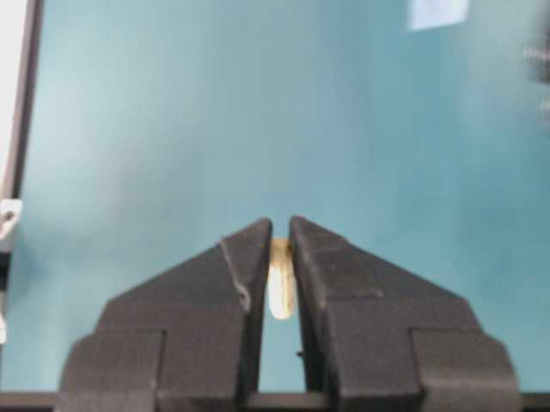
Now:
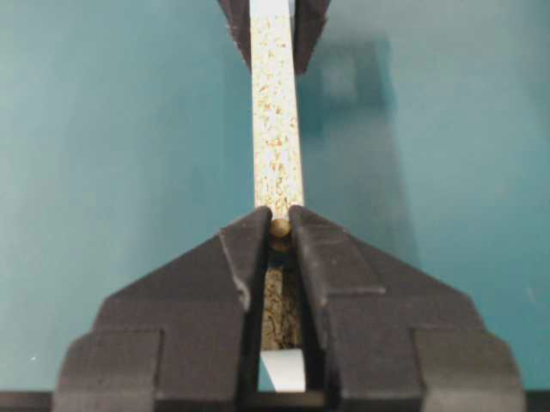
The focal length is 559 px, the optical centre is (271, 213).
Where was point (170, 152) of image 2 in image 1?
out of view
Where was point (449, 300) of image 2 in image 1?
on the gripper
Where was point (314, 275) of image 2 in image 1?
on the gripper
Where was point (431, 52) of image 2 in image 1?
out of view
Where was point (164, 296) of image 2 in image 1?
on the gripper
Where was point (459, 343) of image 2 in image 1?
on the gripper
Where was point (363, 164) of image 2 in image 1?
out of view
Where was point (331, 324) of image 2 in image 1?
on the gripper
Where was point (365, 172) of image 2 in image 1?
out of view
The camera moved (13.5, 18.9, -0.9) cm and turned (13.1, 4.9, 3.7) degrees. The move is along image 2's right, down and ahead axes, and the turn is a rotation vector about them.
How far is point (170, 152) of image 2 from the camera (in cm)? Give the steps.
Match in image 1: out of view, so can't triangulate
Depth by eye ≈ 22.2 cm
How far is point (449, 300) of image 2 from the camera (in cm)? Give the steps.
Match in image 1: it moves with the camera, so can't triangulate
Depth by eye ≈ 8.8 cm
